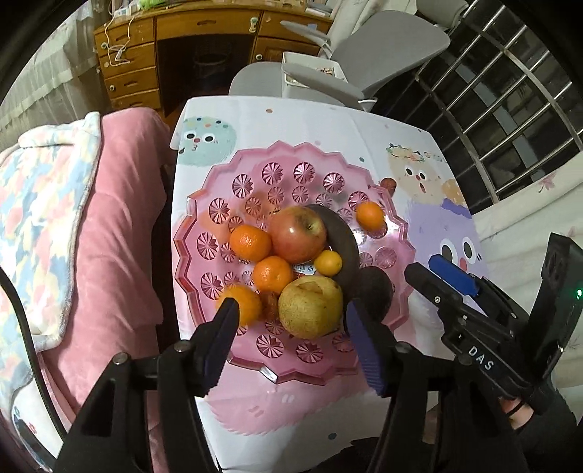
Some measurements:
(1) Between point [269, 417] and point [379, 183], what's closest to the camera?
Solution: Point [269, 417].
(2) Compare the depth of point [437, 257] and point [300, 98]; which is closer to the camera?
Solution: Point [437, 257].
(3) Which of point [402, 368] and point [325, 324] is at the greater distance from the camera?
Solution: Point [325, 324].
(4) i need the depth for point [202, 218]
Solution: About 8.8 inches.
